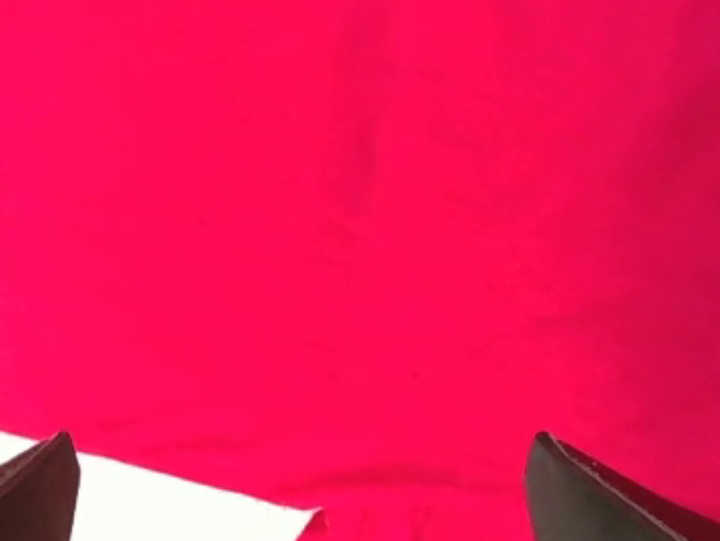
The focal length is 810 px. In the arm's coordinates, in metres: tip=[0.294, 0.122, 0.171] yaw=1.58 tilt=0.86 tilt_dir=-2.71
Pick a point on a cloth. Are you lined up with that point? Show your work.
Cloth: pixel (305, 179)
Going straight down, the gripper lands at: (488, 366)
Gap right in the picture ≈ -0.071 m
Gap up in the picture ≈ 0.070 m
Picture right, in the arm's axes = (cos(yaw), sin(yaw)) = (cos(1.58), sin(1.58)) = (-0.009, 1.000)
Picture up, in the arm's axes = (-sin(yaw), cos(yaw)) = (-1.000, -0.009)
Move = gap right × picture right + gap up × picture up = -0.071 × (-0.009, 1.000) + 0.070 × (-1.000, -0.009) = (-0.069, -0.072) m
Target = tip + move = (0.294, 0.122) + (-0.069, -0.072) = (0.225, 0.050) m
Length of the move = √((-0.069)² + (-0.072)²) = 0.100 m
Lined up (within 0.02 m)? 0.100 ≥ 0.02, so no
